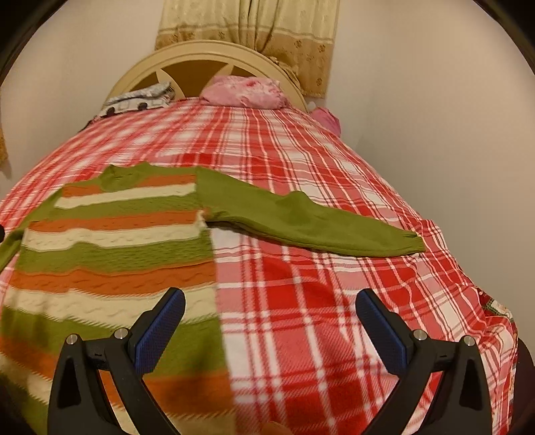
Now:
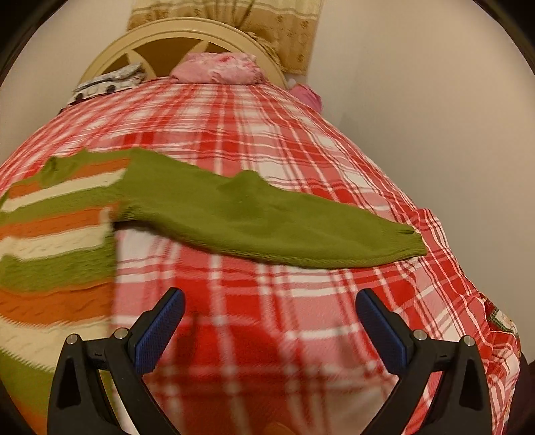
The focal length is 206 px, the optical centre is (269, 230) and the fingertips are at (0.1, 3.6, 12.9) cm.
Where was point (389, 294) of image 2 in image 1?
[397, 275]
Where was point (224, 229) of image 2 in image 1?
[288, 230]
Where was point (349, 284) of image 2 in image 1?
[370, 266]
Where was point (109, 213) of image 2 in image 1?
[202, 215]
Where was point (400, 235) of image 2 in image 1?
[406, 238]
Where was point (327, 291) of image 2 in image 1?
[356, 269]
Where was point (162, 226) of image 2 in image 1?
[245, 226]
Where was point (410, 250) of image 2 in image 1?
[412, 248]
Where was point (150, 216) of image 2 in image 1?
[237, 219]
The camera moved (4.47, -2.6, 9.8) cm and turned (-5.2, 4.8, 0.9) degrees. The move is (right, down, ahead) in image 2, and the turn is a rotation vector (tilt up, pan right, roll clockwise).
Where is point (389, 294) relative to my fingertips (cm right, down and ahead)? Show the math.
In image 1: (397, 275)
Lens distortion: noticeable, but triangulation still works here
Without the rotation = (397, 275) rotated by (5.2, -4.8, -0.9) degrees = (373, 252)
Parallax in y = 252 - 294 = -42 px
Pixels from centre = 252 - 230 = 22 px
Depth = (focal length × move down - pixels from centre × move ahead) / parallax = (206 × (-2.6) - 22 × 9.8) / (-42) = (-535.6 - 215.6) / (-42) = -751.2 / (-42) = 17.9 cm
Right of the camera ≈ 12.3 cm
Down from the camera ≈ 6.6 cm
Offset = (right, down, depth) - fingertips = (12.3, 6.6, 17.9) - (0.1, 3.6, 12.9) = (12.2, 3.0, 5.0) cm
Between the fingers? no
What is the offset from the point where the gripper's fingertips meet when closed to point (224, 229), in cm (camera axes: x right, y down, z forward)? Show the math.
In image 1: (288, 230)
Lens distortion: small
Without the rotation = (288, 230) rotated by (5.2, -4.8, -0.9) degrees = (271, 211)
Parallax in x = 271 - 224 = 47 px
Pixels from centre = 271 - 269 = 2 px
Depth = (focal length × move right - pixels from centre × move ahead) / parallax = (206 × 4.47 - 2 × 9.8) / 47 = (920.82 - 19.6) / 47 = 901.22 / 47 = 19.2 cm
Right of the camera ≈ -4.3 cm
Down from the camera ≈ -0.2 cm
Offset = (right, down, depth) - fingertips = (-4.3, -0.2, 19.2) - (0.1, 3.6, 12.9) = (-4.4, -3.8, 6.3) cm
Between the fingers? no
